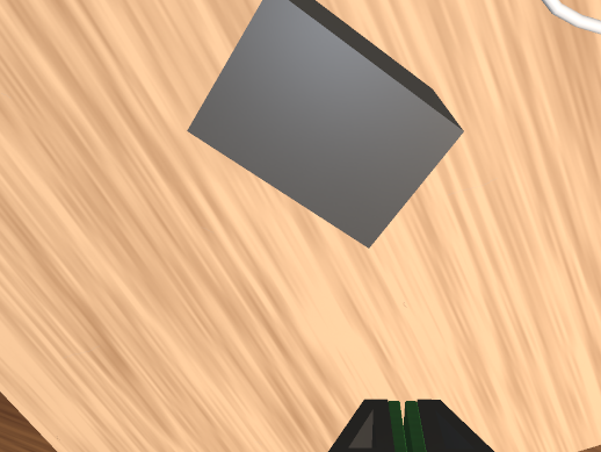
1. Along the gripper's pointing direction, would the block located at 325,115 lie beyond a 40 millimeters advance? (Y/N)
Y
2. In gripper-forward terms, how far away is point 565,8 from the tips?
Looks like 139 millimeters.
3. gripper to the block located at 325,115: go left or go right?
I'm going with left.
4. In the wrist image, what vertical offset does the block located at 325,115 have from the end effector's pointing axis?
Jog 35 millimeters up.
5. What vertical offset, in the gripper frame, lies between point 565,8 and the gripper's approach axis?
About 61 millimeters up.
